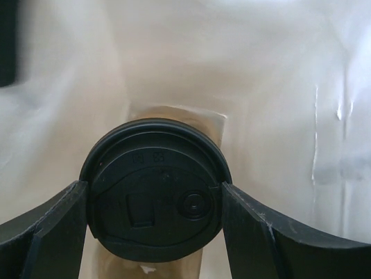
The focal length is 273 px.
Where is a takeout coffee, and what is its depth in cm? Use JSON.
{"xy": [155, 196], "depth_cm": 14.2}
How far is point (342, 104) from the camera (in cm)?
29.8
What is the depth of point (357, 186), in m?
0.290
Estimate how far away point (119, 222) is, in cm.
14.5
